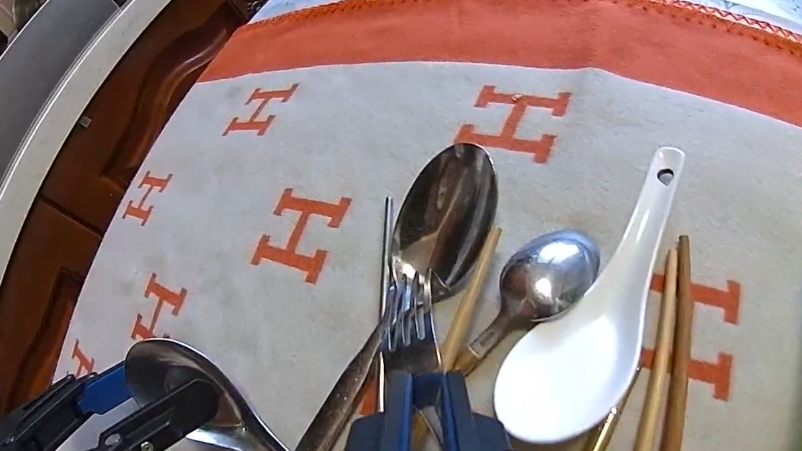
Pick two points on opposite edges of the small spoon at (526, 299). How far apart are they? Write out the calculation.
Actual size ≈ 2.5 cm
Opposite edges: (502, 269), (544, 321)
Apparent size = sqrt((544 - 502)^2 + (321 - 269)^2) = 67 px
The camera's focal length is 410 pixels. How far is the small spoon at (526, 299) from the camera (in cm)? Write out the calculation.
Distance = focal length * actual size / apparent size = 410 * 2.5 / 67 = 15.3 cm
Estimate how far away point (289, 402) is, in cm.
16.2
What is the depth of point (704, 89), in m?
0.155
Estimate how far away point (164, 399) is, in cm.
12.6
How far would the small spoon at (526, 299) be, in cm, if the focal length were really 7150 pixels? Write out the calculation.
Distance = focal length * actual size / apparent size = 7150 * 2.5 / 67 = 266.8 cm
